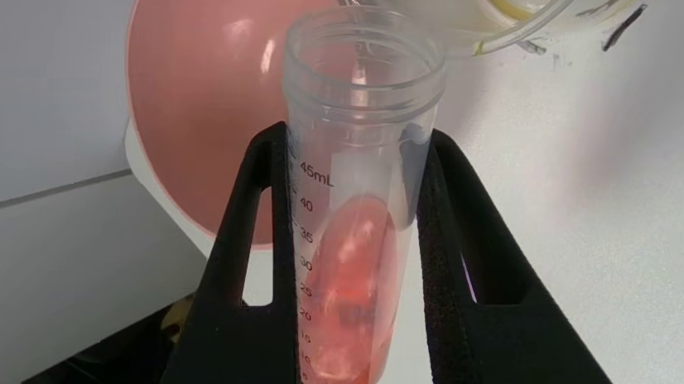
what depth is point <353, 103> at
Answer in centimetres.
Answer: I'd say 9.9cm.
what depth is point <246, 138> at
Answer in centimetres.
Answer: Close to 31.2cm.
Is point <74, 100> more in the foreground than point <165, 266>? Reply YES or NO.
Answer: YES.
How much more distant from the viewpoint is point <540, 36> than point <447, 266>, in centimetres?
Answer: 14.4cm.
